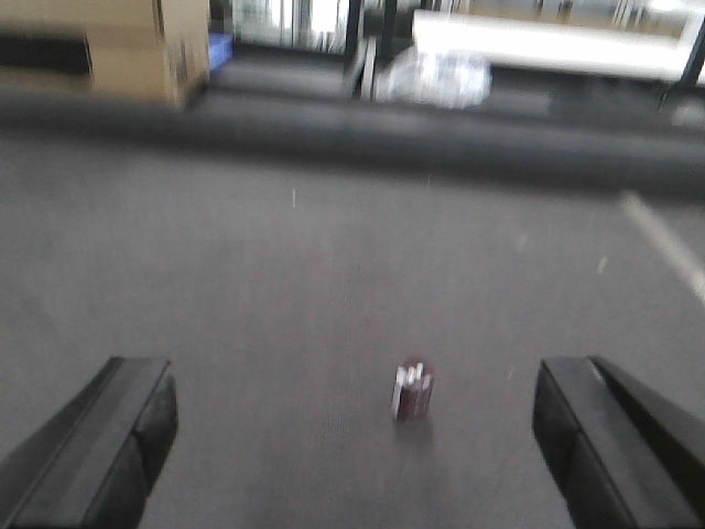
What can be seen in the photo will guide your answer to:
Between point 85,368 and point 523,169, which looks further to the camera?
point 523,169

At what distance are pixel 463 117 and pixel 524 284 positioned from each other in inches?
21.75

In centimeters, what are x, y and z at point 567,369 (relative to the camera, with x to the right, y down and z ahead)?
(4.1, 2.3, 10.4)

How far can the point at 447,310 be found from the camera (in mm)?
579

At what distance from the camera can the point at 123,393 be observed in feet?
0.318

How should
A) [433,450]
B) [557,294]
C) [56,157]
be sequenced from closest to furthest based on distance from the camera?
[433,450]
[557,294]
[56,157]

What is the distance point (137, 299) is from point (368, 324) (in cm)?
23.4

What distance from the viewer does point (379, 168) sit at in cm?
84.1

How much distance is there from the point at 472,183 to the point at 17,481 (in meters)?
0.815

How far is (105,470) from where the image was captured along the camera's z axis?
0.080 m

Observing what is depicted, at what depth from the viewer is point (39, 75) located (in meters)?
0.836

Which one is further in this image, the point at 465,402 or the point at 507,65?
the point at 507,65

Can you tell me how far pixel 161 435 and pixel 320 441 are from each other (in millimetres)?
349

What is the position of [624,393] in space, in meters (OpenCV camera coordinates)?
(0.047, 0.025, 0.094)

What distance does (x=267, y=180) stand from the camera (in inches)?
31.40

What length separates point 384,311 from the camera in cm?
56.9

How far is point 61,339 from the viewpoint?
49.4 centimetres
